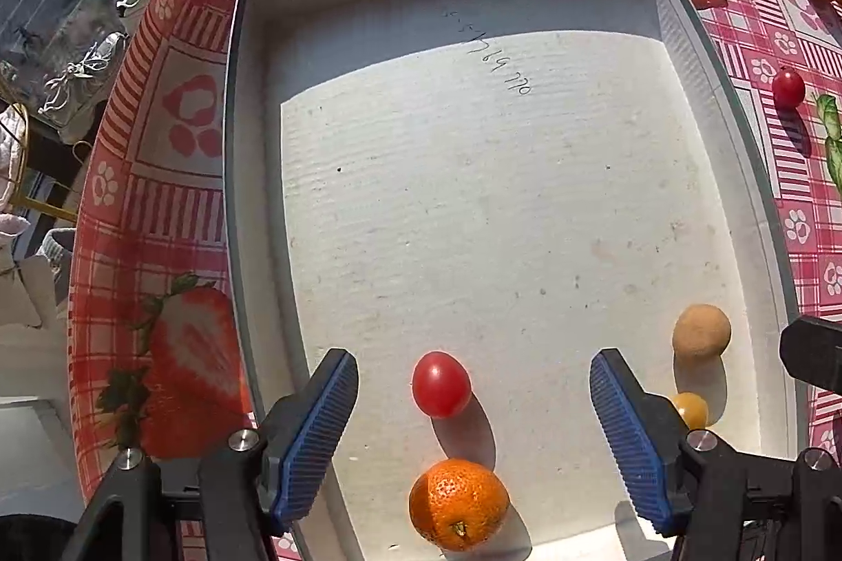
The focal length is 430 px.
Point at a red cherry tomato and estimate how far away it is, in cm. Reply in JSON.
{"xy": [440, 381], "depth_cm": 14.2}
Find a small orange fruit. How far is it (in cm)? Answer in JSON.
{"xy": [456, 502], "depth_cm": 12.7}
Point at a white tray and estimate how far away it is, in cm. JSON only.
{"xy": [529, 213], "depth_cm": 17.2}
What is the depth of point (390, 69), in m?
0.183
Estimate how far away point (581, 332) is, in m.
0.164
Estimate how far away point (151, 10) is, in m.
0.129
